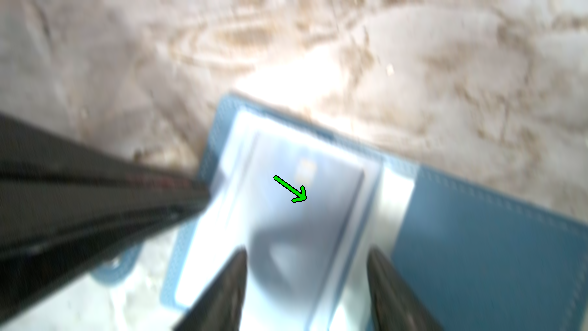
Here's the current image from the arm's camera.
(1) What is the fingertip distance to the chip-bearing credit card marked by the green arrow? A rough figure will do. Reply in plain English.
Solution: The chip-bearing credit card marked by the green arrow lies roughly 1 inch from the fingertips.
